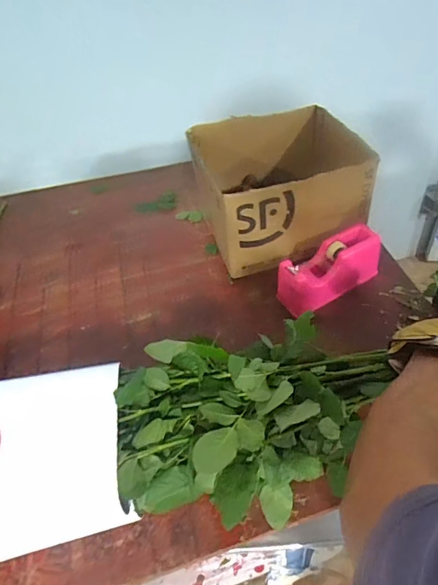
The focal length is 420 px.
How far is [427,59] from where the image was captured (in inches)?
48.16

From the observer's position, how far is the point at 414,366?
0.443m

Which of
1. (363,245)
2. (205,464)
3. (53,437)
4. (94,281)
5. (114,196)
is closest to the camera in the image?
(205,464)

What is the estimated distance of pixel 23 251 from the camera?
94.5 centimetres

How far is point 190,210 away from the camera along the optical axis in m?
0.986

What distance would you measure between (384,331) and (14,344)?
2.102 feet

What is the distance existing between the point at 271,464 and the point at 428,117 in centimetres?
138.7

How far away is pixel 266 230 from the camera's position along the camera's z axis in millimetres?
757

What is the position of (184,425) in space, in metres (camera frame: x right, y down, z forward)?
(-0.038, 0.161, 0.535)

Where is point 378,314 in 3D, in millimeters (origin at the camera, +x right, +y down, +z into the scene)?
(287, 38, 730)

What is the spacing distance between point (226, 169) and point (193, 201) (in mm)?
112

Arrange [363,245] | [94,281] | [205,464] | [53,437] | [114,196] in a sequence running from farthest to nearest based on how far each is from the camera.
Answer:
[114,196], [94,281], [363,245], [53,437], [205,464]

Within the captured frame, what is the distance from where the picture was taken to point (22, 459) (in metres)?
0.508

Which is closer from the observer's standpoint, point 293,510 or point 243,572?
point 293,510

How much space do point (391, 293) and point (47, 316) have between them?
632mm

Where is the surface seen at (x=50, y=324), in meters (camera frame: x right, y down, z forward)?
(-0.294, 0.054, 0.803)

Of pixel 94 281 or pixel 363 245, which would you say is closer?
pixel 363 245

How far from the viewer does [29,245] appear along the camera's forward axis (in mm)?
959

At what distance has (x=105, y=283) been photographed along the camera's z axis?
85.3cm

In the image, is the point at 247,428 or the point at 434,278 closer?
the point at 247,428

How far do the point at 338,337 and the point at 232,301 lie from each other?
0.683 ft

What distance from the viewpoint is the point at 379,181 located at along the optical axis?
1533 mm

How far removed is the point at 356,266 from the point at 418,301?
0.131 metres
